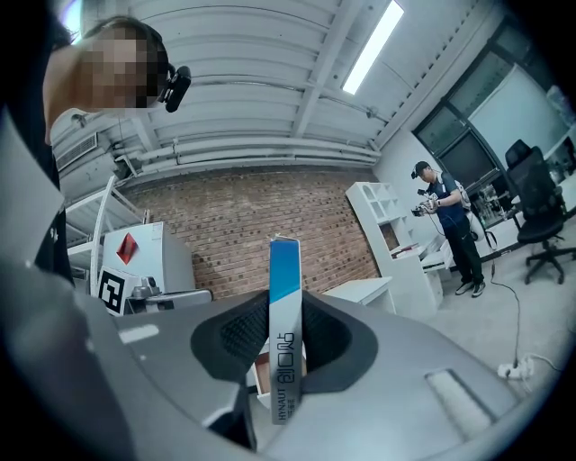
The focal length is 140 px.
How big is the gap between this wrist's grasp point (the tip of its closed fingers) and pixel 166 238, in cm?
98.0

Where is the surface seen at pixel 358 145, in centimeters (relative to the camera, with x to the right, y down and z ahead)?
(148.0, -169.2, 245.1)

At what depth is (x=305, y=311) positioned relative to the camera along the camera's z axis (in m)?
0.091

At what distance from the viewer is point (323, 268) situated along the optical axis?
1486mm

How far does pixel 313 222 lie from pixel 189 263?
1417 millimetres

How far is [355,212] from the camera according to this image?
1986mm

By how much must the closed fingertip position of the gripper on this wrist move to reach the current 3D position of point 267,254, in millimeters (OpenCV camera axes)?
(-212, 251, 1283)

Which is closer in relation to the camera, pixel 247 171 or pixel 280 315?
pixel 280 315

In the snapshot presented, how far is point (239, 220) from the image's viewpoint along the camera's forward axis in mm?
1455

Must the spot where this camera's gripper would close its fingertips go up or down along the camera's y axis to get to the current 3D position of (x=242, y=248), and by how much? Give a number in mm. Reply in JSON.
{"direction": "down", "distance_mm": 190}

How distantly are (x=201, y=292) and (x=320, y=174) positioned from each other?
2.259 meters

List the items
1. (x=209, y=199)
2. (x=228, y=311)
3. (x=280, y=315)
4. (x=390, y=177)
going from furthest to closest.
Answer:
1. (x=390, y=177)
2. (x=209, y=199)
3. (x=280, y=315)
4. (x=228, y=311)

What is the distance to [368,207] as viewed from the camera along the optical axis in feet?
5.469

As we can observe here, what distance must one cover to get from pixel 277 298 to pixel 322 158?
2.364 meters

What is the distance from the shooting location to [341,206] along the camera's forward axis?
195.0 cm

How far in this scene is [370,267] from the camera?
1661 mm

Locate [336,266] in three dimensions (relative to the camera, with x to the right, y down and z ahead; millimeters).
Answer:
(566, 498, 1534)

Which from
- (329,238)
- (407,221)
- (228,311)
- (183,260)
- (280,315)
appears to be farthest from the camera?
(407,221)

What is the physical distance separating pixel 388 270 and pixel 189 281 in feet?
7.175

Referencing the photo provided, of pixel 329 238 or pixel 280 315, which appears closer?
pixel 280 315

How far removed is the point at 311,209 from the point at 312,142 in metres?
0.934

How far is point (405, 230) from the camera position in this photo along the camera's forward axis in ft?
5.867

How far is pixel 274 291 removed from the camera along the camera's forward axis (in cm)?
9.4

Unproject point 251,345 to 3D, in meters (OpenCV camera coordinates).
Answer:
(-0.024, 0.079, 0.071)

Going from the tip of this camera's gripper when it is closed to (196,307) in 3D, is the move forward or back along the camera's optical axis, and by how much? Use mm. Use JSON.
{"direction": "back", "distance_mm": 42}

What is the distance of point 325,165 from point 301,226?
136.0 cm

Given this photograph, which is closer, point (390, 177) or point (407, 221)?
point (407, 221)
